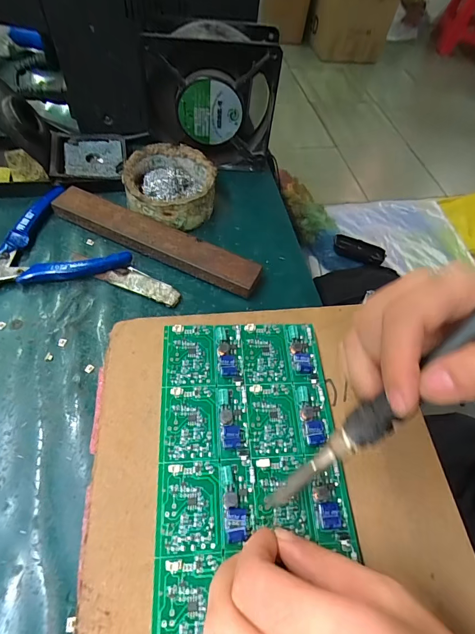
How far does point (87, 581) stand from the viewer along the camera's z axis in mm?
183

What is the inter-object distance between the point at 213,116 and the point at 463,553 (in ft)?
1.298

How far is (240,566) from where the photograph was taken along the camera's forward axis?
5.69 inches

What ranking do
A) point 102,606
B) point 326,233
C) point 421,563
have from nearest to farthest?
point 102,606, point 421,563, point 326,233

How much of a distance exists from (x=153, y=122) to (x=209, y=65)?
3.10 inches

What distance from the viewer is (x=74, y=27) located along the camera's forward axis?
1.041 feet

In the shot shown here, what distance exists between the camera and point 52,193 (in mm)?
334

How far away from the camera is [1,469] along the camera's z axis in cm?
22.0

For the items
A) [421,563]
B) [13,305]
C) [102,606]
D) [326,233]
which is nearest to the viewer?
[102,606]

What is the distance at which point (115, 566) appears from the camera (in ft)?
0.612

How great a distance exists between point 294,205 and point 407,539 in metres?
0.799

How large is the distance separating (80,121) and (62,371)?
0.963 feet

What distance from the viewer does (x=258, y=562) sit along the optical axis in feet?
0.473

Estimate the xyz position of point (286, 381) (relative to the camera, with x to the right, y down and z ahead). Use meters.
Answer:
(0.033, 0.043, 0.239)

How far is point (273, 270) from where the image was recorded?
1.075 feet

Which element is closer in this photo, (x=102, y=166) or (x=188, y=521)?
(x=188, y=521)

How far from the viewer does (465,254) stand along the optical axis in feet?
2.940

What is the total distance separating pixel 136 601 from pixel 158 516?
3.9 centimetres

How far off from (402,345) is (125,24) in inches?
14.19

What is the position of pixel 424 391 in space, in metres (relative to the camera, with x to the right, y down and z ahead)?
(0.086, 0.034, 0.164)

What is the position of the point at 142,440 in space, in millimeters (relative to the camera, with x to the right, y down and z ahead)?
(-59, 76, 220)

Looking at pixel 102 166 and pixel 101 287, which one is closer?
pixel 101 287

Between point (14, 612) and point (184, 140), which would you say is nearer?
point (14, 612)
